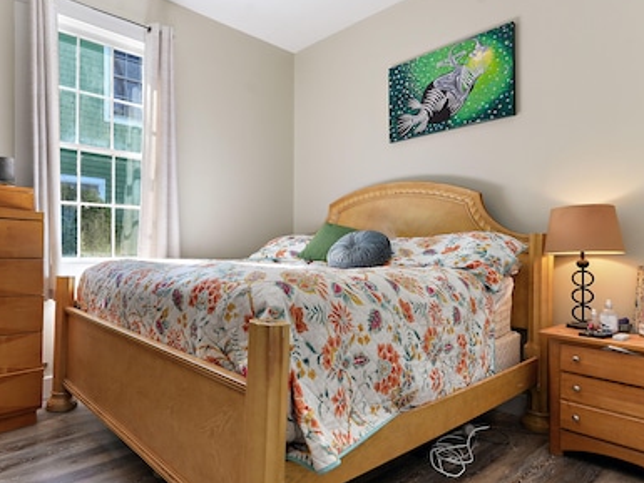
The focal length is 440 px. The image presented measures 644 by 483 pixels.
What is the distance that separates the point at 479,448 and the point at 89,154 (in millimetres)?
2964

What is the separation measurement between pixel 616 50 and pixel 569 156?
1.79 feet

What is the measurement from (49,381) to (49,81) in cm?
189

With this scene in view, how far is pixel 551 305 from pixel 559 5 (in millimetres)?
1678

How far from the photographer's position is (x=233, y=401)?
3.85 feet

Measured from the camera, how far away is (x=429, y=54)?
3260mm

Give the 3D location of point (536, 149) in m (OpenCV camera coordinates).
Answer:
(1.20, -0.53, 2.85)

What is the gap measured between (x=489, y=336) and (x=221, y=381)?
57.2 inches

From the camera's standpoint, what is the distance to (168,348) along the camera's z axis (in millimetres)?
1446

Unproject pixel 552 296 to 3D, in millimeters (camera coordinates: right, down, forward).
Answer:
(1253, 316, 2731)

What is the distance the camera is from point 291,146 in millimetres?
4171

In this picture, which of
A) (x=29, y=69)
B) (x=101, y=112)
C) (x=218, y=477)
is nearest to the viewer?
(x=218, y=477)

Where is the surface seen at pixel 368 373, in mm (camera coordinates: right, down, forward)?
(134, 425, 1445)

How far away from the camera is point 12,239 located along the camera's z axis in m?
1.97

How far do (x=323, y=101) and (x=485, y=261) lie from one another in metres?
2.22

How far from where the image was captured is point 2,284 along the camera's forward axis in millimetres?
1928

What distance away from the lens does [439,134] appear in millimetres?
3232

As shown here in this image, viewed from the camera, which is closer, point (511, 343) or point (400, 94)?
point (511, 343)

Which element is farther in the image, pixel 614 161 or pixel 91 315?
pixel 614 161

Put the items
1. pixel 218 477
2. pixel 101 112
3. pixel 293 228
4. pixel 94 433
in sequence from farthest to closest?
pixel 293 228, pixel 101 112, pixel 94 433, pixel 218 477

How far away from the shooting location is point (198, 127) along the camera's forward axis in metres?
3.42

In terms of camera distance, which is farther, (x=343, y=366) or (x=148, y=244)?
(x=148, y=244)

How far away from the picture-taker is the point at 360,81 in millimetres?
3674
